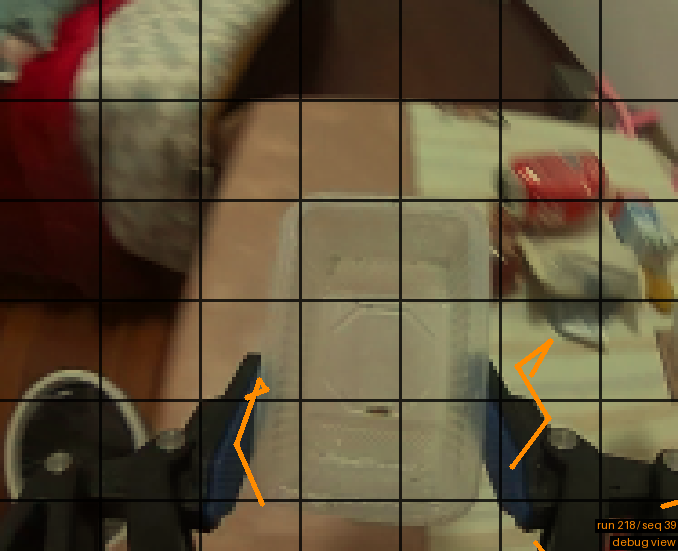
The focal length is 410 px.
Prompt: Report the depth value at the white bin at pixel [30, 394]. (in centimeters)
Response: ~42.2cm

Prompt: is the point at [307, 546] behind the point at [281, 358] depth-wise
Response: yes

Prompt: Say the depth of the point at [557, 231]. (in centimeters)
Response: ~35.3cm

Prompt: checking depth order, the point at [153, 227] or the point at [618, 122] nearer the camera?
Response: the point at [153, 227]

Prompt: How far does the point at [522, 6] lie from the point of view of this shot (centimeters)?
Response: ~174.2cm

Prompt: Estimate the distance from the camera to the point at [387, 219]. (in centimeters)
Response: ~12.3cm

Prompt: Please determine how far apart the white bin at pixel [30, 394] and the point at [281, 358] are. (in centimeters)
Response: ~53.3cm

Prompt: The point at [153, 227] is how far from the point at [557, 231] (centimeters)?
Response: ~54.0cm

